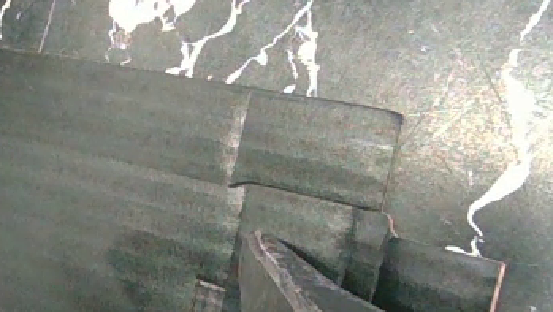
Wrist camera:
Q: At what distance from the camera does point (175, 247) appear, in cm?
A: 16.3
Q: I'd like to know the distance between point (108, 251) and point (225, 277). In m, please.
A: 0.032
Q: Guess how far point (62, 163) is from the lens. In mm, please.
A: 174
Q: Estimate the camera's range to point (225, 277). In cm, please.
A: 15.9
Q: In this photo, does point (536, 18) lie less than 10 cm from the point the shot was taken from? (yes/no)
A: No.
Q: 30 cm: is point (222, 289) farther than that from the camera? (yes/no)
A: No.
